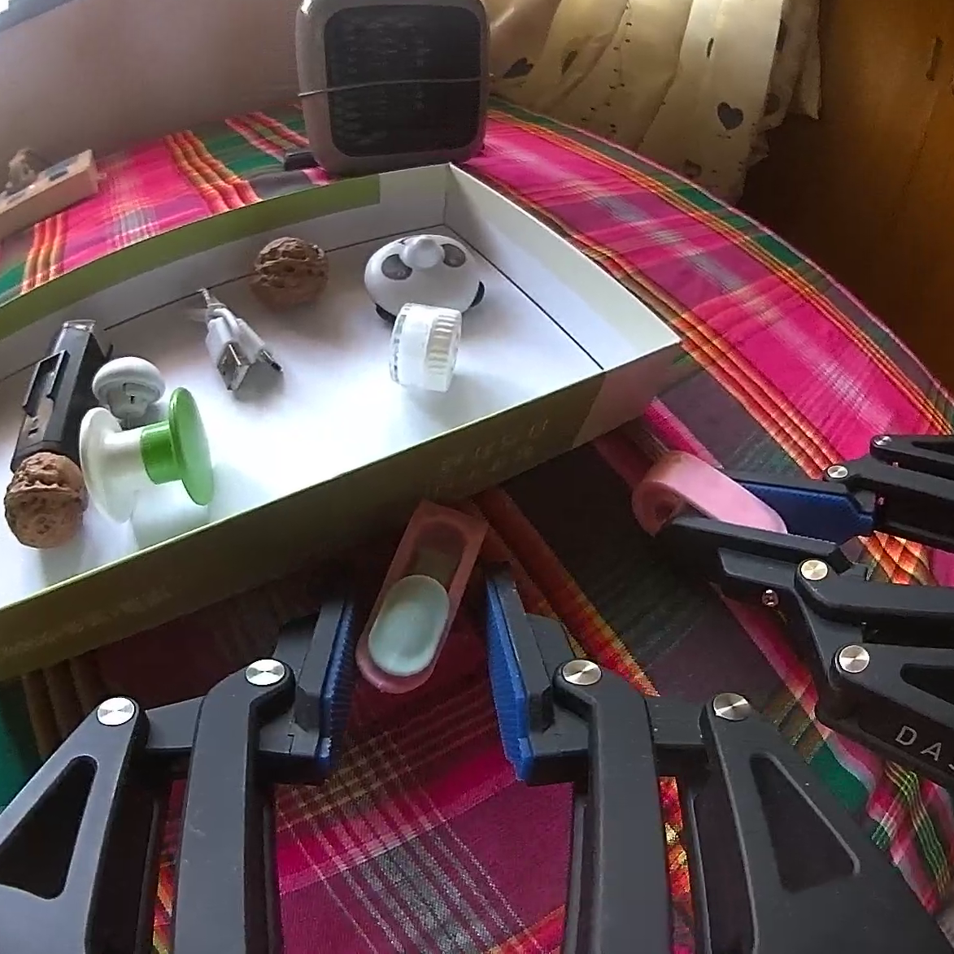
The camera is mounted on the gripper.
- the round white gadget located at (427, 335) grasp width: 0.8 in
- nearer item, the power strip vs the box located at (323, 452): the box
